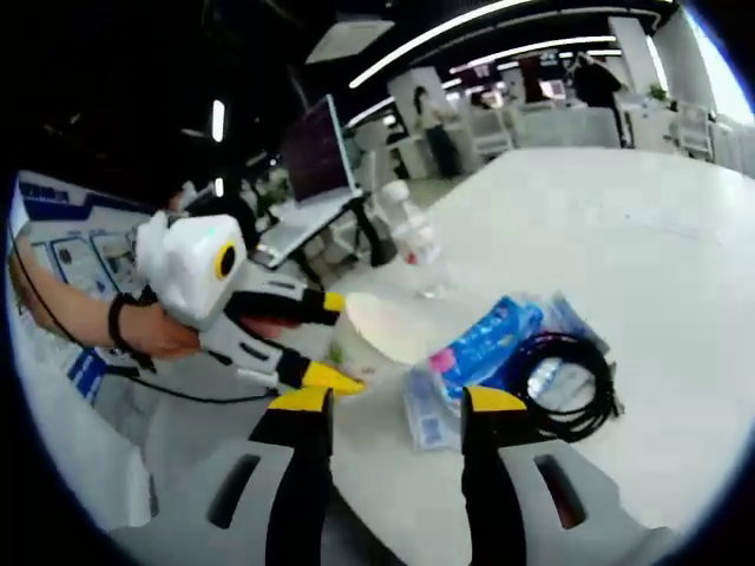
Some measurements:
If the bottle at pixel <413, 232> were moved to exactly where the paper cup is, would it look bigger in the photo?
yes

Would the bottle at pixel <413, 232> need a longer hook than the paper cup to pull it in to the camera?
yes

Reading the picture upward from its lower edge, which comes last, the bottle at pixel <413, 232> or the paper cup?
the bottle

